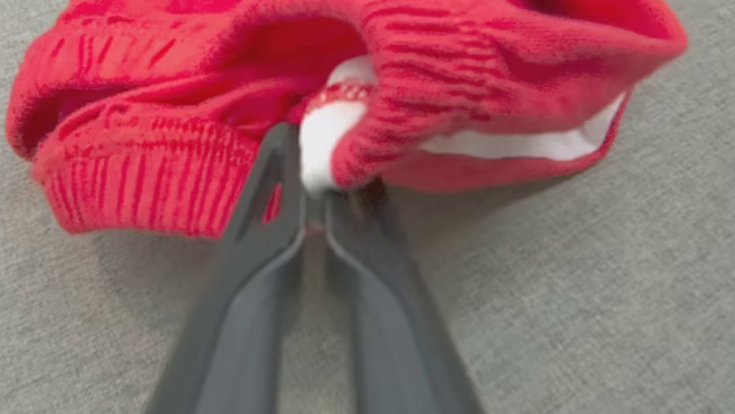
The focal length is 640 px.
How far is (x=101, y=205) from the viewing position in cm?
12.1

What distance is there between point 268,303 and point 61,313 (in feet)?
0.34

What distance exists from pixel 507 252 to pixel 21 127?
0.12 metres

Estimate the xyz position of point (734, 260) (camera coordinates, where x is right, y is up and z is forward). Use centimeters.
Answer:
(9.2, -1.3, 17.3)

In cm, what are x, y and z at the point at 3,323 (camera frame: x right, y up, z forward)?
(-9.0, -3.0, 15.3)

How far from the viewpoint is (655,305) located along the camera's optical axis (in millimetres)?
165

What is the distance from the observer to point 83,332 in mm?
153

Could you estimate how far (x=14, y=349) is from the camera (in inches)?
5.87

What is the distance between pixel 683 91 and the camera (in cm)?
20.7

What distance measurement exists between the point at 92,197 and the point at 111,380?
0.05 meters

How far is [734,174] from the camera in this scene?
0.19 metres

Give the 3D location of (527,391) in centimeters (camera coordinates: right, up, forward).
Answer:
(3.5, -4.0, 15.2)

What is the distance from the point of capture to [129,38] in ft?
0.45

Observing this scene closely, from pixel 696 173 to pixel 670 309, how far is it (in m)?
0.05

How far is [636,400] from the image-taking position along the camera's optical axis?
15.2cm

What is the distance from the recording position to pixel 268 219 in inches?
3.30
